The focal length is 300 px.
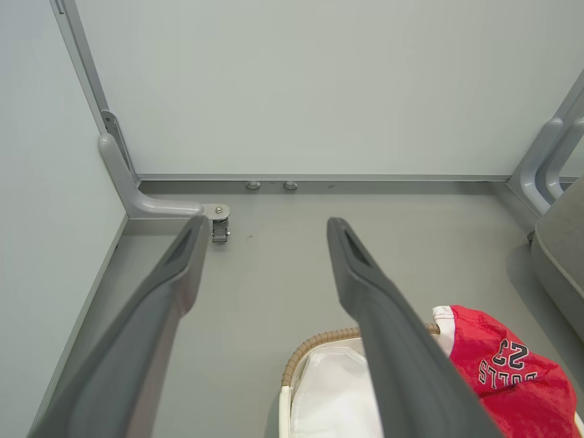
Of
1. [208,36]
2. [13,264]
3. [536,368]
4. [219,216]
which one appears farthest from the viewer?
[219,216]

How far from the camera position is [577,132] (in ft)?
2.319

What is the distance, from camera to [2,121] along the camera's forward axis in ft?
0.879

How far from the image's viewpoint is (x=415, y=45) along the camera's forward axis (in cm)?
54.0

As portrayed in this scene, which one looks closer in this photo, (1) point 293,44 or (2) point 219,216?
(1) point 293,44

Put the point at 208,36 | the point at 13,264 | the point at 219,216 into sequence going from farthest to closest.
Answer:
the point at 219,216
the point at 208,36
the point at 13,264

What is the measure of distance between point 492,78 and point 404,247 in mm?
378

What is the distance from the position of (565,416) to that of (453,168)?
559 millimetres

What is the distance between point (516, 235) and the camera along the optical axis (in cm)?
75.1

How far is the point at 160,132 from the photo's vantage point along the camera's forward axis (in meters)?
0.599

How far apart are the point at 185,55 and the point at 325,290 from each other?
1.666 feet

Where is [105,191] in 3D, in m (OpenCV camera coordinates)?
(-0.327, -0.049, 0.487)

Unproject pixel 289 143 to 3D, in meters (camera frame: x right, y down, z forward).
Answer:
(-0.004, -0.169, 0.656)

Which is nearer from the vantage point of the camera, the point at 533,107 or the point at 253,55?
the point at 253,55

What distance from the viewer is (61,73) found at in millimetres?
356

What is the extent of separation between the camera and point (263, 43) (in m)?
0.503

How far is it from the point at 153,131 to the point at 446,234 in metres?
0.701

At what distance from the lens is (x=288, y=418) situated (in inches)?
11.69

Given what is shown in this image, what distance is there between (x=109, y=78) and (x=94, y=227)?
0.282m

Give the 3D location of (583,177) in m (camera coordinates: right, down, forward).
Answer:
(0.490, -0.070, 0.529)

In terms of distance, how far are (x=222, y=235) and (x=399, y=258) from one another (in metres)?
0.382

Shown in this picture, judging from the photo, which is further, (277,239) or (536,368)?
(277,239)

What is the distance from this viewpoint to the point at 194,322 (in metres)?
0.517
